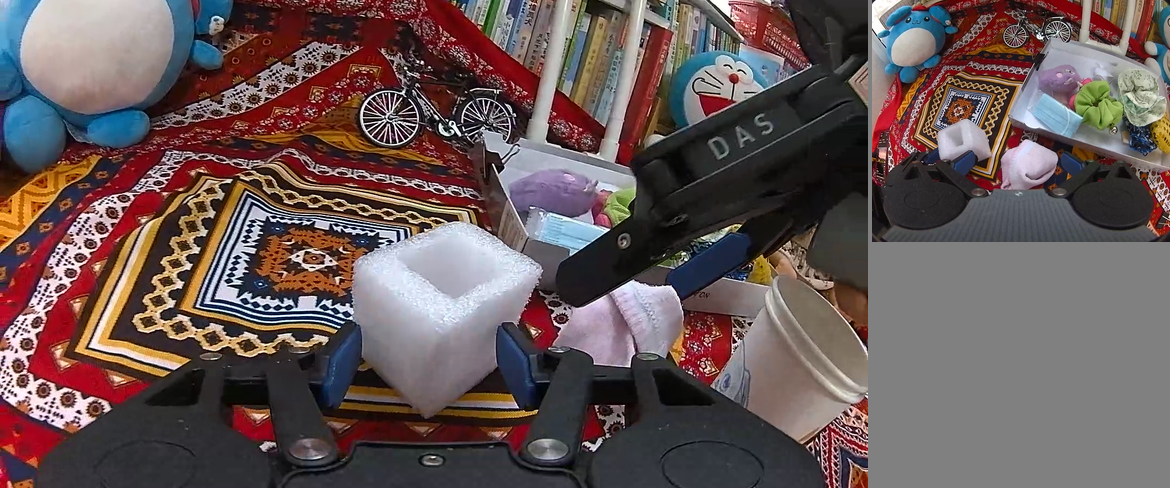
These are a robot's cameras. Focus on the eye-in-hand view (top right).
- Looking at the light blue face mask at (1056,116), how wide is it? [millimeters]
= 40
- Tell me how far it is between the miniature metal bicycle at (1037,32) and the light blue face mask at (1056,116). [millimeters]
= 243
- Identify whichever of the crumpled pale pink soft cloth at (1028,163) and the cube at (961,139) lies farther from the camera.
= cube
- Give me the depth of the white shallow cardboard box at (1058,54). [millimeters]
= 286
